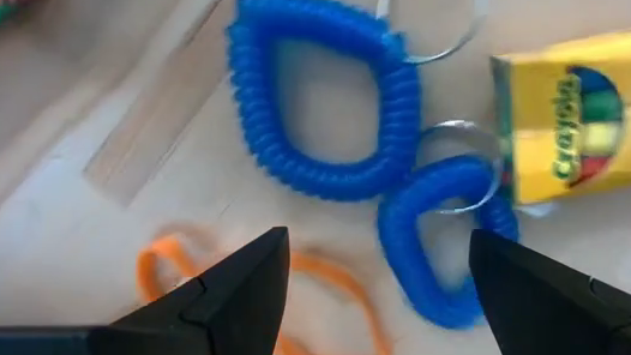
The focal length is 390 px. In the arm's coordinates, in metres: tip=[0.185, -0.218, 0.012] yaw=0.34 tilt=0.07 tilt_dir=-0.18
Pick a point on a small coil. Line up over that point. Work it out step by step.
Small coil: at (437, 248)
Going straight down, the gripper lands at: (377, 246)
Gap right in the image ≈ 0.021 m
Gap up in the image ≈ -0.010 m
Image right, in the arm's axes = (cos(yaw), sin(yaw)) = (cos(0.34), sin(0.34)) = (0.943, 0.333)
Image up, in the arm's axes = (-sin(yaw), cos(yaw)) = (-0.333, 0.943)
Move = gap right × image right + gap up × image up = 0.021 × (0.943, 0.333) + (-0.010) × (-0.333, 0.943) = (0.023, -0.002) m
Target = tip + move = (0.185, -0.218) + (0.023, -0.002) = (0.208, -0.220) m
Distance to move = √(0.023² + (-0.002)²) = 0.023 m
Lined up before moving (within 0.02 m)? 0.023 ≥ 0.02, so no
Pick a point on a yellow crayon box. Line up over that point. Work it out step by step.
Yellow crayon box: at (610, 116)
Going straight down, the gripper lands at: (377, 246)
Gap right in the image ≈ 0.054 m
Gap up in the image ≈ 0.038 m
Image right, in the arm's axes = (cos(yaw), sin(yaw)) = (cos(0.34), sin(0.34)) = (0.943, 0.333)
Image up, in the arm's axes = (-sin(yaw), cos(yaw)) = (-0.333, 0.943)
Move = gap right × image right + gap up × image up = 0.054 × (0.943, 0.333) + 0.038 × (-0.333, 0.943) = (0.038, 0.054) m
Target = tip + move = (0.185, -0.218) + (0.038, 0.054) = (0.223, -0.164) m
Distance to move = √(0.038² + 0.054²) = 0.066 m
Lined up before moving (within 0.02 m)? 0.066 ≥ 0.02, so no
